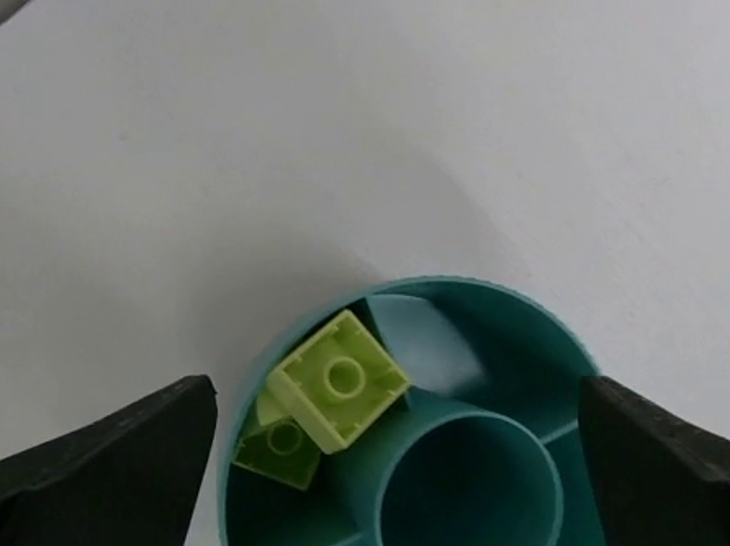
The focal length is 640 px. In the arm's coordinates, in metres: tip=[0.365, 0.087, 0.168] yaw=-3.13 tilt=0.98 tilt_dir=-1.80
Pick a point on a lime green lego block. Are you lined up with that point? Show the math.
Lime green lego block: at (341, 380)
Spot straight below the gripper: (340, 380)
Error right in the image ≈ 0.001 m
Error up in the image ≈ 0.000 m
Image right, in the arm's axes = (cos(yaw), sin(yaw)) = (cos(-3.13), sin(-3.13)) = (-1.000, -0.012)
Image up, in the arm's axes = (-sin(yaw), cos(yaw)) = (0.012, -1.000)
Move = error right · image right + error up · image up = 0.001 · (-1.000, -0.012) + 0.000 · (0.012, -1.000) = (-0.001, 0.000) m
Target = tip + move = (0.365, 0.087) + (-0.001, 0.000) = (0.364, 0.087) m
Distance to move = √((-0.001)² + 0.000²) = 0.001 m
Lined up (within 0.02 m)? 0.001 < 0.02, so yes
